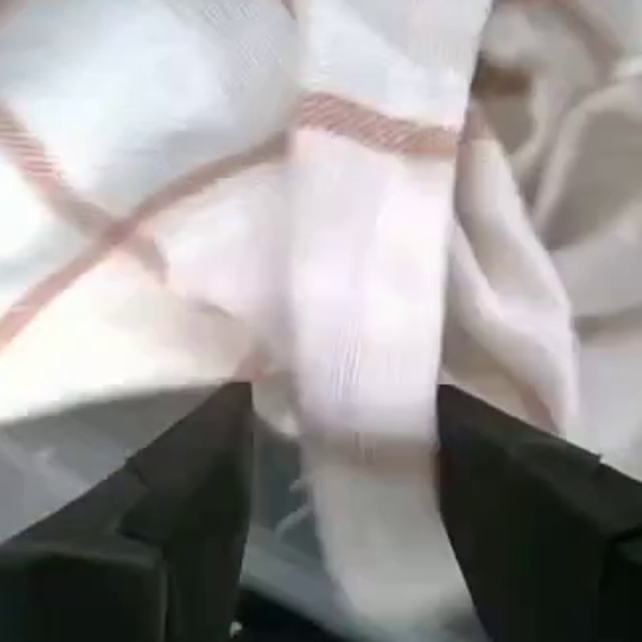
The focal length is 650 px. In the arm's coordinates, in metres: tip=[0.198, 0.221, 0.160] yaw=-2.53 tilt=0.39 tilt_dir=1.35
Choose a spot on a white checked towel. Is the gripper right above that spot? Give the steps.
White checked towel: pixel (94, 169)
Where the gripper would land: (351, 409)
Error right in the image ≈ -0.062 m
Error up in the image ≈ 0.023 m
Image right, in the arm's axes = (cos(yaw), sin(yaw)) = (cos(-2.53), sin(-2.53)) = (-0.819, -0.574)
Image up, in the arm's axes = (-sin(yaw), cos(yaw)) = (0.574, -0.819)
Move = error right * image right + error up * image up = -0.062 * (-0.819, -0.574) + 0.023 * (0.574, -0.819) = (0.064, 0.017) m
New position = tip + move = (0.198, 0.221) + (0.064, 0.017) = (0.262, 0.238) m
Distance to move = sqrt(0.064^2 + 0.017^2) = 0.066 m
Lined up (within 0.02 m)? 0.066 >= 0.02, so no
